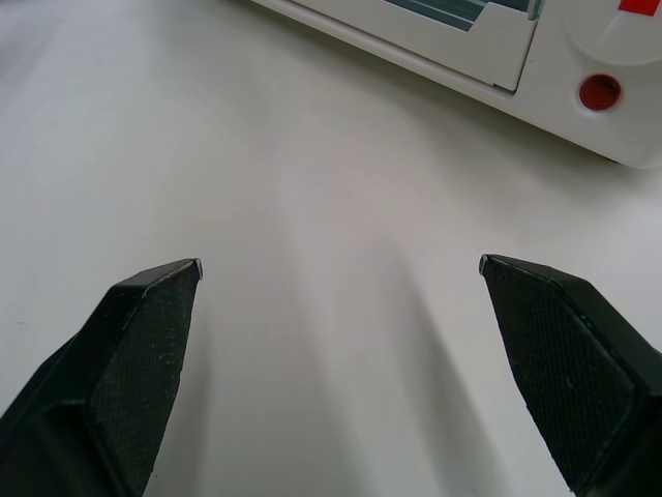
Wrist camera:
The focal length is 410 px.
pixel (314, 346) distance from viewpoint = 13.2 cm.
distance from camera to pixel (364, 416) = 11.9 cm.
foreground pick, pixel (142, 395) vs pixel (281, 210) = Pixel (142, 395).
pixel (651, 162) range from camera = 13.1 cm.
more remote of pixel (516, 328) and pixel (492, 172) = Pixel (492, 172).
